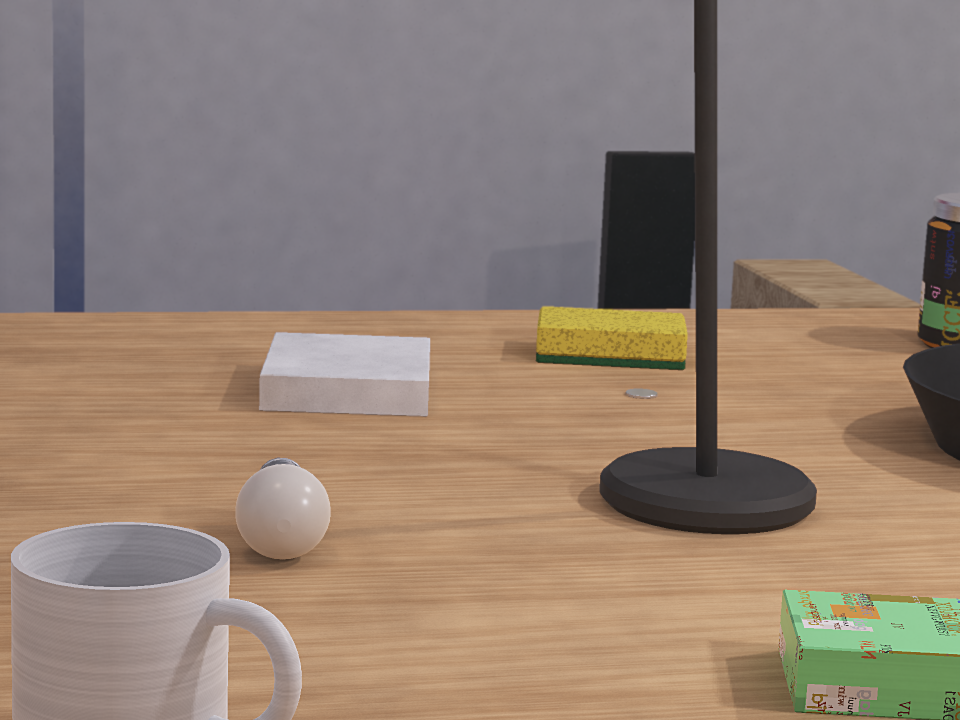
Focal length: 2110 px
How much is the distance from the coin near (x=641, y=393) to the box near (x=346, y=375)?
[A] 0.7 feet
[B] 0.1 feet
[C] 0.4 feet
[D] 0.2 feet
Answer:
A
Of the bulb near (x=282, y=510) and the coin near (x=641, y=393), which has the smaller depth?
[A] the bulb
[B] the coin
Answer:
A
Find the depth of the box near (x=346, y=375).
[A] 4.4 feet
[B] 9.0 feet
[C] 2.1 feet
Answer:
A
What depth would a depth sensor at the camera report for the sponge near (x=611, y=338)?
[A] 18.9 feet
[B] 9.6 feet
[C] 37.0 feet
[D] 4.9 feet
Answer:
D
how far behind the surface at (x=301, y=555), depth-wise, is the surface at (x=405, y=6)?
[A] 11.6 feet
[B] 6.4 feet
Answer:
A
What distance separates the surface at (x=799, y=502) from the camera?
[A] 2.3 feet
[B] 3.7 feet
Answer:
B
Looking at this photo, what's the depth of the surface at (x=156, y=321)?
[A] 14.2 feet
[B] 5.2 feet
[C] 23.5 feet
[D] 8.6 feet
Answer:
B
